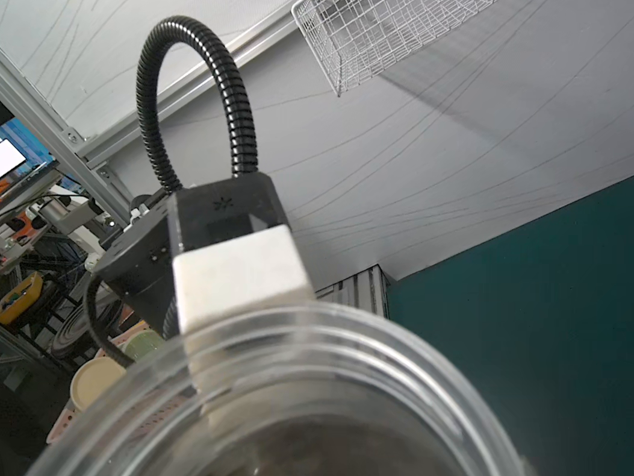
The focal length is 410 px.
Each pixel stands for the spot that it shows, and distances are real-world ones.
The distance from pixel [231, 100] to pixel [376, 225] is 0.552 meters.
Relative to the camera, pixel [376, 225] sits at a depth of 0.678 meters.
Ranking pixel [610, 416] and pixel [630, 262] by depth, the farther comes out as pixel [630, 262].
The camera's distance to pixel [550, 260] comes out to 0.539 meters.
